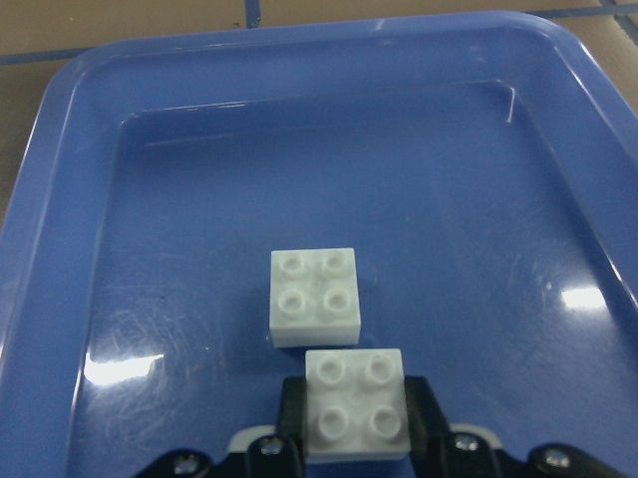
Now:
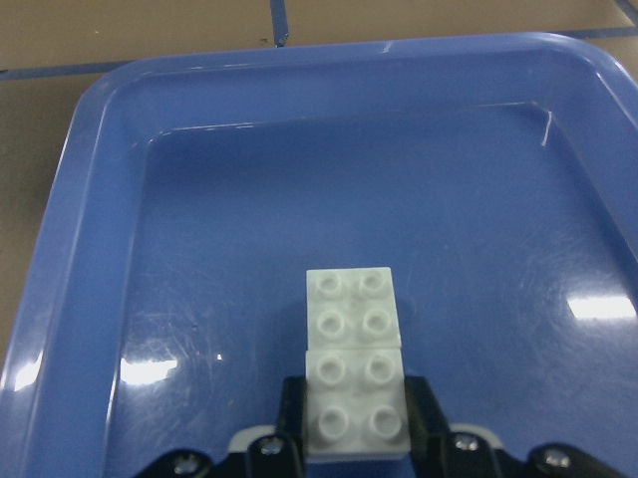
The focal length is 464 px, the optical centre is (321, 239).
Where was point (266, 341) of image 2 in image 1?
[233, 315]
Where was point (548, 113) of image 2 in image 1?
[512, 90]
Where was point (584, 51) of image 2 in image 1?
[547, 29]
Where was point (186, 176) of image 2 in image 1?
[157, 158]
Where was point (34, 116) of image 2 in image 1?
[6, 102]
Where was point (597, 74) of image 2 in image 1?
[559, 51]
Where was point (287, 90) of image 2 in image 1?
[256, 71]
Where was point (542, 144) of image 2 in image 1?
[507, 121]
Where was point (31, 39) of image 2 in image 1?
[3, 26]
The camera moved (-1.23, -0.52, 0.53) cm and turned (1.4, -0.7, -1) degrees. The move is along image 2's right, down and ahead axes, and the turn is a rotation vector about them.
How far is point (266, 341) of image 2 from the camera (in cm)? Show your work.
In image 1: (233, 315)
Lens distortion: small
Corrected for the turn = (233, 315) rotated by (-1.4, 0.7, 1) degrees = (237, 325)
Shift in x = 237 - 266 = -29 px
Pixels from centre = 237 - 321 = -84 px
Depth = (focal length * move right - pixels from centre * move ahead) / shift = (464 * (-1.23) - (-84) * 0.53) / (-29) = (-570.72 - (-44.52)) / (-29) = -526.2 / (-29) = 18.1 cm
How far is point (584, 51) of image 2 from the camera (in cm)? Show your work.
In image 1: (547, 29)
Lens distortion: small
Corrected for the turn = (547, 29) rotated by (-1.4, 0.7, 1) degrees = (555, 45)
Shift in x = 555 - 584 = -29 px
Pixels from centre = 555 - 321 = 234 px
Depth = (focal length * move right - pixels from centre * move ahead) / shift = (464 * (-1.23) - 234 * 0.53) / (-29) = (-570.72 - 124.02) / (-29) = -694.74 / (-29) = 24.0 cm
